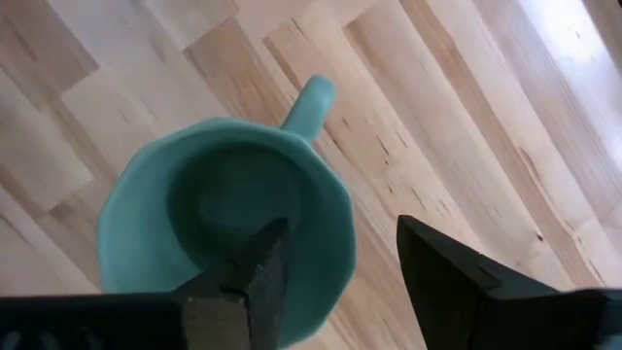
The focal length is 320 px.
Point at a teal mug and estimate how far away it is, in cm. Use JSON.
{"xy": [224, 214], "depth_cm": 19.2}
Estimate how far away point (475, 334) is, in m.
0.063
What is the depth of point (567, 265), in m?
0.243
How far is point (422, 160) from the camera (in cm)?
21.9
